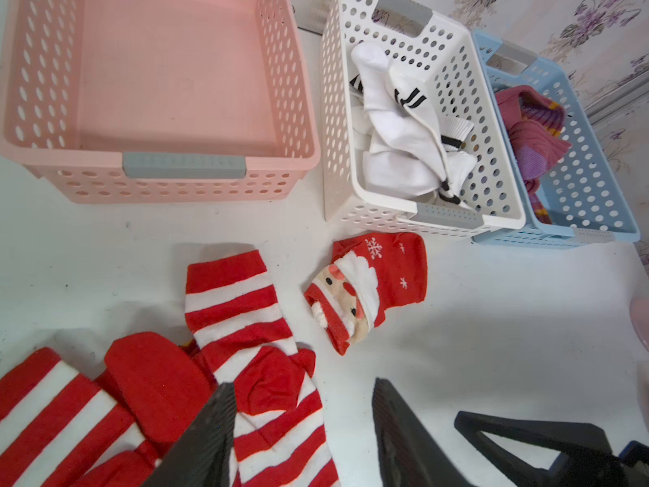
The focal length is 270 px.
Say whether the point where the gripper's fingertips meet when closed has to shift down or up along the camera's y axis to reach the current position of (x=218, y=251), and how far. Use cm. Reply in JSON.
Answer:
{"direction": "up", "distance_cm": 4.2}

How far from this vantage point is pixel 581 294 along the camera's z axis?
0.446 meters

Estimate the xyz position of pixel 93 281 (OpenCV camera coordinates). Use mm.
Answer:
(-188, 29, 210)

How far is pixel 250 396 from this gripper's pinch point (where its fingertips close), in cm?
12.6

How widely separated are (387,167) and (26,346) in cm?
36.1

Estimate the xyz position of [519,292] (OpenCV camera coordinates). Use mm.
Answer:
(266, 63, 394)

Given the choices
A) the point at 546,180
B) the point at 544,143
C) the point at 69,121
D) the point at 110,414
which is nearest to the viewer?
the point at 110,414

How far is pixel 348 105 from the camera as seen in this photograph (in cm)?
26.0

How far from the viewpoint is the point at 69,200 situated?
0.715 ft

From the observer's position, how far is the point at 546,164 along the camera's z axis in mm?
370

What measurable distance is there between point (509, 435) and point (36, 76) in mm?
406

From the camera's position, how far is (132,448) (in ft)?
0.551

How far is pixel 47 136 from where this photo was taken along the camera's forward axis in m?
0.190

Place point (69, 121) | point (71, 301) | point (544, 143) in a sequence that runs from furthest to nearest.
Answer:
point (544, 143) > point (69, 121) > point (71, 301)

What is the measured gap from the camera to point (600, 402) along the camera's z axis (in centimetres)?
38.7

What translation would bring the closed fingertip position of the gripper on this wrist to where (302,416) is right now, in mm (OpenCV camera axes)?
(-12, 83, 128)

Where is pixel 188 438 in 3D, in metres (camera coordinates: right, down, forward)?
(-0.034, 0.046, 0.067)

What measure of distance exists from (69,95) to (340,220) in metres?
0.275

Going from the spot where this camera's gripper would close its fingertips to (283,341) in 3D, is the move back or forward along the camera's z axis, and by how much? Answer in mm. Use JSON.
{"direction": "forward", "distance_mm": 141}

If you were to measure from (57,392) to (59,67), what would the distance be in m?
0.242

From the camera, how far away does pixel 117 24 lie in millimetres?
282

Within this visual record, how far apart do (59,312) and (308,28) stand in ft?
1.537

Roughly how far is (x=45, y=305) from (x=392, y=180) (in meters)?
0.336

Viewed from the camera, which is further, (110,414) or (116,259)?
(116,259)

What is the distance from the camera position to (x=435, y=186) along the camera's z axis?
1.025 feet

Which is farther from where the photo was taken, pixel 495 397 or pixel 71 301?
pixel 495 397

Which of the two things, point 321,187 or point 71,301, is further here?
point 321,187
